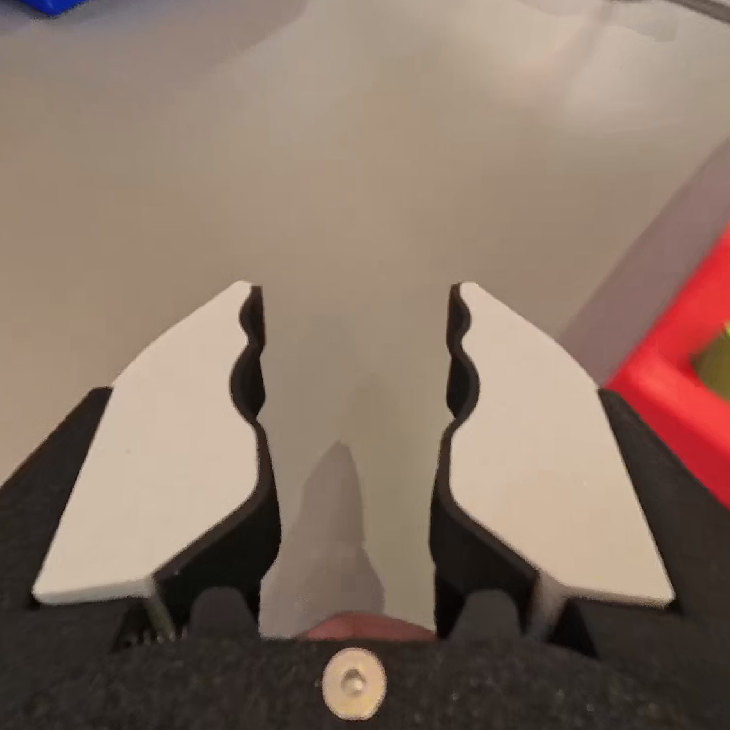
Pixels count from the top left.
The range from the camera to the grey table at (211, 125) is 29 centimeters.
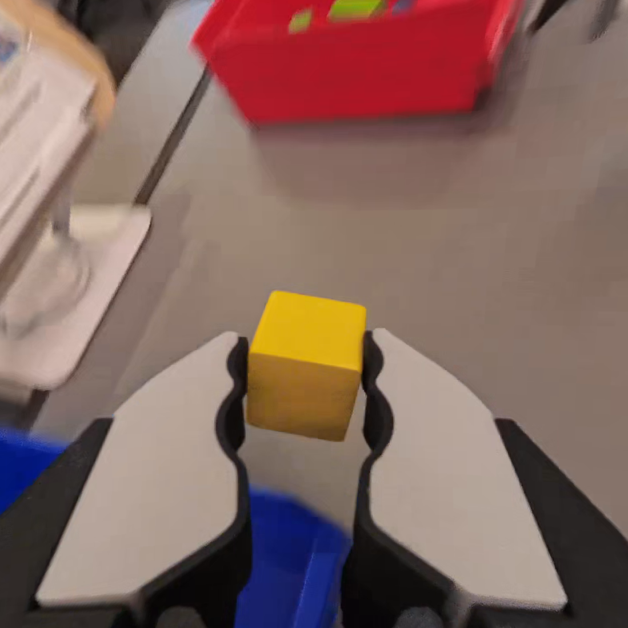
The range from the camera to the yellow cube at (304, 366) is 12 centimeters.
